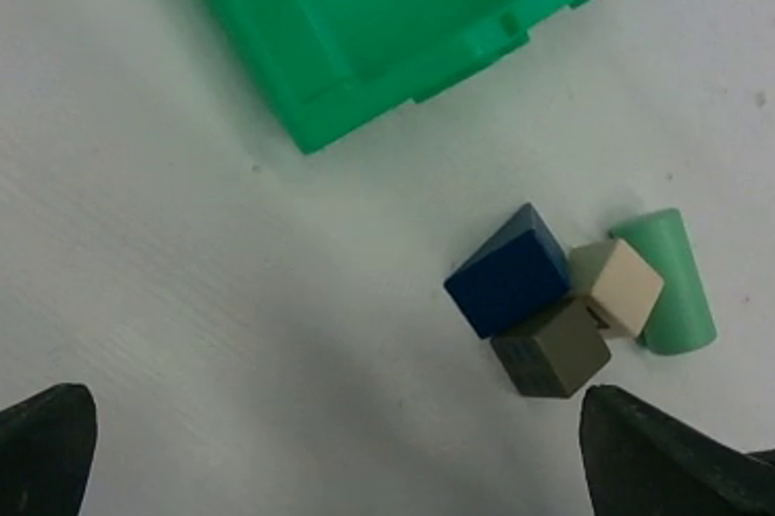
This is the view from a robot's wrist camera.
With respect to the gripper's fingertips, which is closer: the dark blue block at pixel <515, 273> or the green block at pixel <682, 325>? dark blue block
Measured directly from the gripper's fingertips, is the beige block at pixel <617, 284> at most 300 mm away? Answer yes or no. yes
